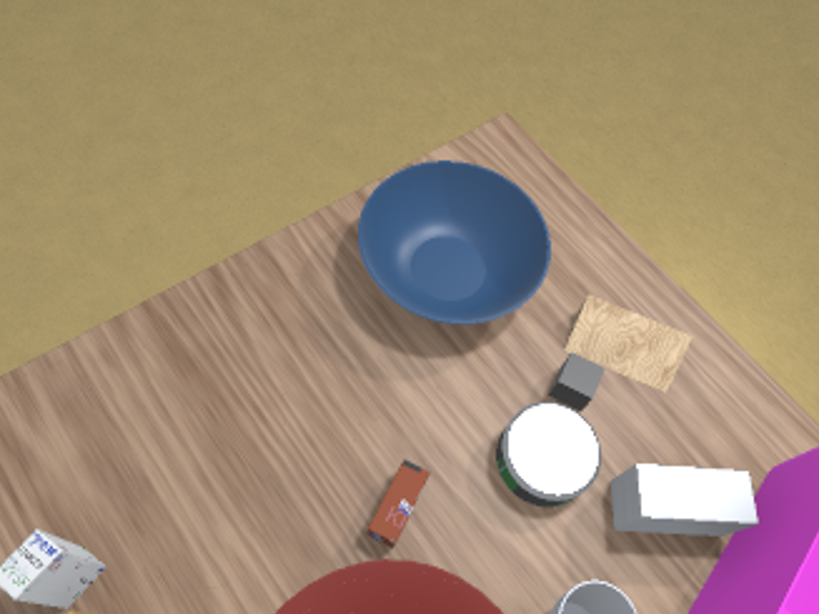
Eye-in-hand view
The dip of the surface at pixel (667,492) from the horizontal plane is 0 deg.
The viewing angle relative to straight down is 29 deg.
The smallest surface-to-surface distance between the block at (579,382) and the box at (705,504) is 67 mm.
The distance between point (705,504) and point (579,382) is 140 mm.
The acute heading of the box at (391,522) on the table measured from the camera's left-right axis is 63 deg.
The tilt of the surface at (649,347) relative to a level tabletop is 36 deg.
